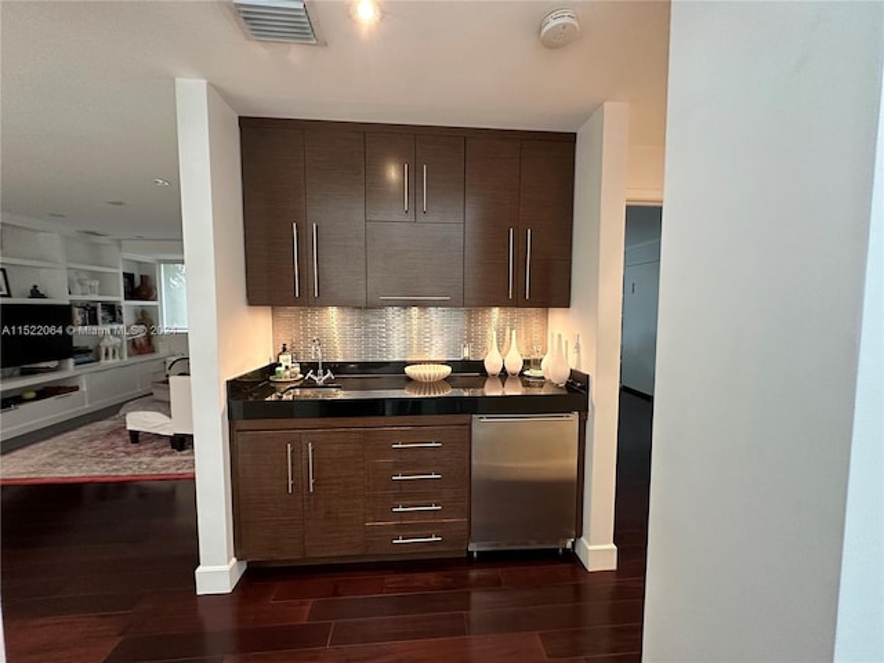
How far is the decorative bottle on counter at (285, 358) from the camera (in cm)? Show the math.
Edge pixels: (284, 343), (284, 370)
True span ≈ 17.7 cm
Apparent span = 370 - 343 = 27 px
Focal length ≈ 390 px
Distance = focal length × true span / apparent span = 390 × 17.7 / 27 = 255.7 cm
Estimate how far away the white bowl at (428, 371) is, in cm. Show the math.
Edge pixels: (404, 372), (451, 372)
True span ≈ 30.5 cm
Apparent span = 451 - 404 = 47 px
Distance = focal length × true span / apparent span = 390 × 30.5 / 47 = 253.1 cm
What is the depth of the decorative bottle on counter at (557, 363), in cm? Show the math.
Edge pixels: (562, 335), (557, 386)
True span ≈ 31.5 cm
Apparent span = √((562 - 557)² + (386 - 335)²) = 51 px
Distance = focal length × true span / apparent span = 390 × 31.5 / 51 = 240.9 cm
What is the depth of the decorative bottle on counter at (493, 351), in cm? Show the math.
Edge pixels: (493, 331), (493, 376)
True span ≈ 30.4 cm
Apparent span = 376 - 331 = 45 px
Distance = focal length × true span / apparent span = 390 × 30.4 / 45 = 263.5 cm
